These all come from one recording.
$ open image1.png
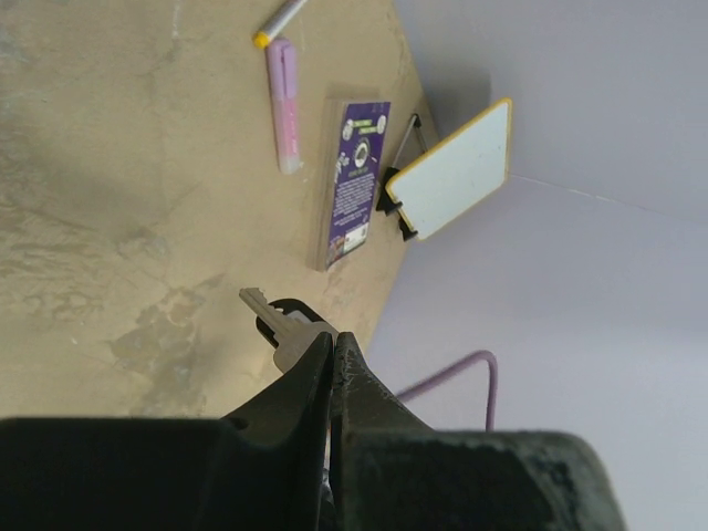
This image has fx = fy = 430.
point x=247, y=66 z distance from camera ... 34 cm
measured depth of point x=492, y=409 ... 83 cm
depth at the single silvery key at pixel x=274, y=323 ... 16 cm
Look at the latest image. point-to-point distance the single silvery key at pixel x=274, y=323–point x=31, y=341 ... 20 cm
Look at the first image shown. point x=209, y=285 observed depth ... 39 cm
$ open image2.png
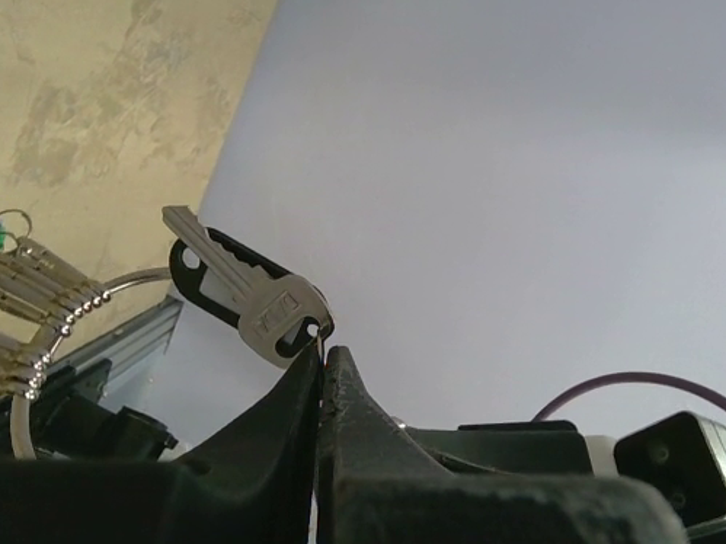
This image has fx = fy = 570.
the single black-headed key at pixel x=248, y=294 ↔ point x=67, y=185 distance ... 41 cm
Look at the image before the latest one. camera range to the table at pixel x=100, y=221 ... 27 cm
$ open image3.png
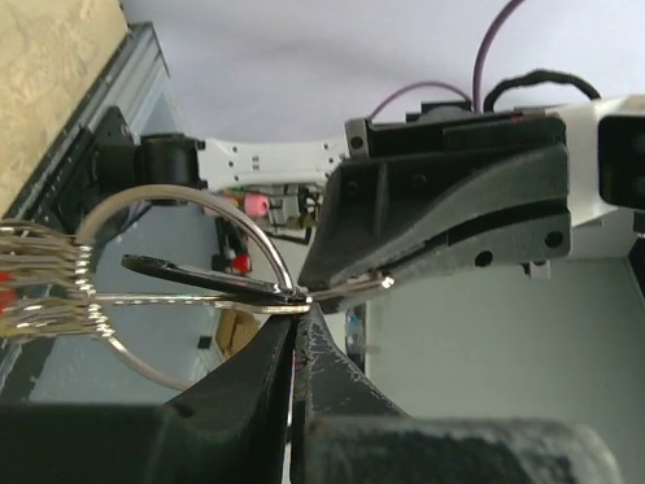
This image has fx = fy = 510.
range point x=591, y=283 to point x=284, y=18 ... 331 cm
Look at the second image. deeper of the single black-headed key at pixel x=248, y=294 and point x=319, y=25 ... point x=319, y=25
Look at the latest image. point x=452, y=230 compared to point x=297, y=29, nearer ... point x=452, y=230
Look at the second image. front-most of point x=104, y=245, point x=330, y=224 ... point x=104, y=245
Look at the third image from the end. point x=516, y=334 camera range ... 84 cm
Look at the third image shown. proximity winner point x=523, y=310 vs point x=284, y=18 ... point x=284, y=18
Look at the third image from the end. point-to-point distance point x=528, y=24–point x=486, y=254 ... 48 cm
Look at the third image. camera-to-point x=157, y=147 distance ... 59 cm
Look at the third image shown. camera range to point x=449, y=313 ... 333 cm
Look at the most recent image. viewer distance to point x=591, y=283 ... 341 cm
